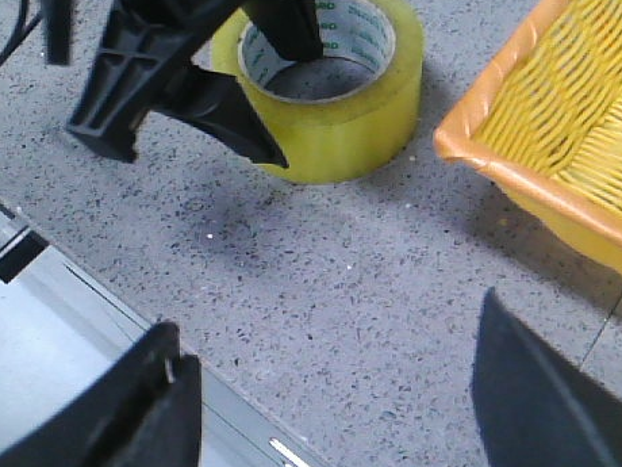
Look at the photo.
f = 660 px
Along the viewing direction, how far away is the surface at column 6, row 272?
~36.4 cm.
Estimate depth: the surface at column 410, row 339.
~30.4 cm.
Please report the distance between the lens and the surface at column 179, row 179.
~36.1 cm.
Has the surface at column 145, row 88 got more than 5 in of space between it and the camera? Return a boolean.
True
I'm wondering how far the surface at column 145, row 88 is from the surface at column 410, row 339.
~16.0 cm.
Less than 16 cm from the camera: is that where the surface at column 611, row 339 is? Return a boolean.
False
